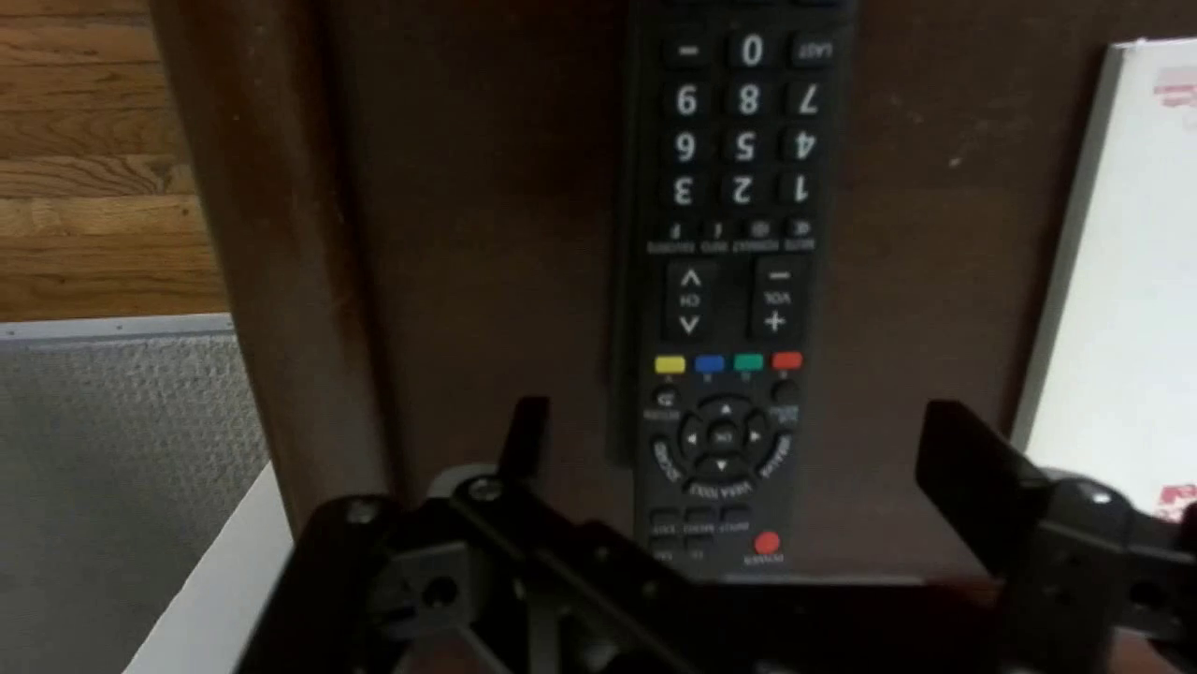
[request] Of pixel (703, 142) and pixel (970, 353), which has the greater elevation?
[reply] Pixel (703, 142)
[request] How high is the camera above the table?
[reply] Around 21.4 centimeters
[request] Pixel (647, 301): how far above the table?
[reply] Around 4.8 centimeters
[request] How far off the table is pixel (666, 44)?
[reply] Around 4.0 centimeters
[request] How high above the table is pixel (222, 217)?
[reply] Around 3.0 centimeters
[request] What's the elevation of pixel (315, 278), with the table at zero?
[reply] Around 1.9 centimeters
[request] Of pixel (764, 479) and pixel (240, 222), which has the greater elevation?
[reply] Pixel (764, 479)
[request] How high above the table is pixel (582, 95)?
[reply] Around 0.0 centimeters
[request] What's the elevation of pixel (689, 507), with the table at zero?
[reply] Around 5.5 centimeters
